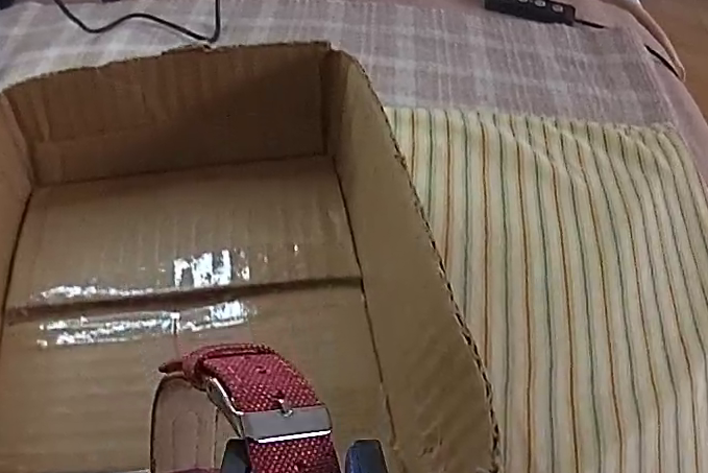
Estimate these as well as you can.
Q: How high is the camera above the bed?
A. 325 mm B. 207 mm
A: B. 207 mm
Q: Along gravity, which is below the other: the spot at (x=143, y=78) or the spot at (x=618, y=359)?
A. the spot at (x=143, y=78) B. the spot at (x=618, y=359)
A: B. the spot at (x=618, y=359)
